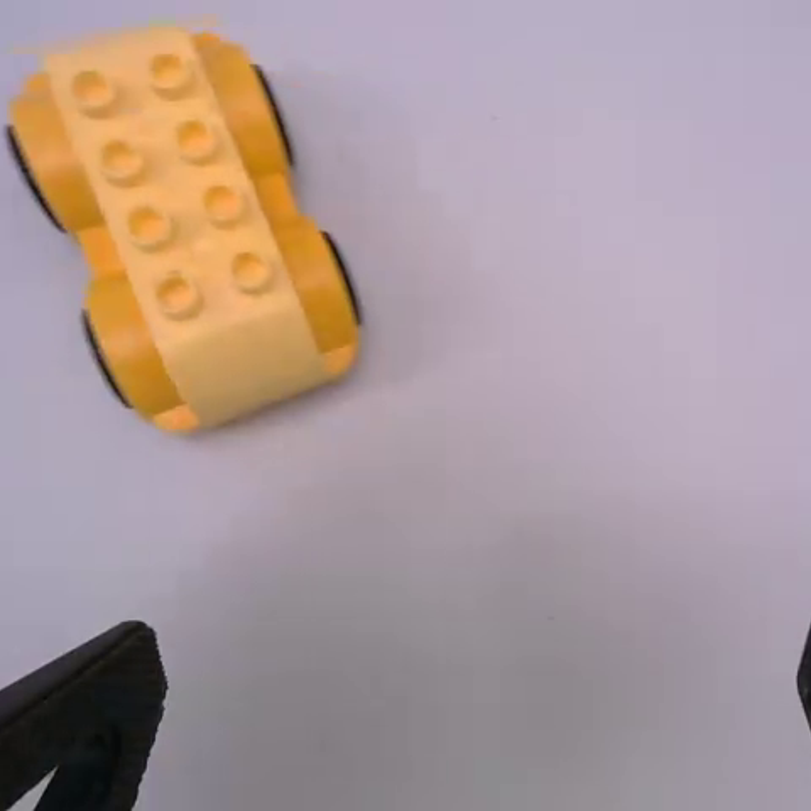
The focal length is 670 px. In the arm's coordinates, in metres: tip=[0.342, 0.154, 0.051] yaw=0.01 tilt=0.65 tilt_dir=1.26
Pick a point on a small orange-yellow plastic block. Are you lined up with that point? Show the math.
Small orange-yellow plastic block: pixel (220, 303)
Going straight down, the gripper lands at: (405, 592)
Error right in the picture ≈ -0.045 m
Error up in the picture ≈ 0.065 m
Picture right, in the arm's axes = (cos(yaw), sin(yaw)) = (cos(0.01), sin(0.01)) = (1.000, 0.010)
Picture up, in the arm's axes = (-sin(yaw), cos(yaw)) = (-0.010, 1.000)
Move = error right · picture right + error up · picture up = -0.045 · (1.000, 0.010) + 0.065 · (-0.010, 1.000) = (-0.046, 0.065) m
New position = tip + move = (0.342, 0.154) + (-0.046, 0.065) = (0.296, 0.219) m
Length of the move = √((-0.046)² + 0.065²) = 0.080 m
Lined up (within 0.02 m)? 0.080 ≥ 0.02, so no
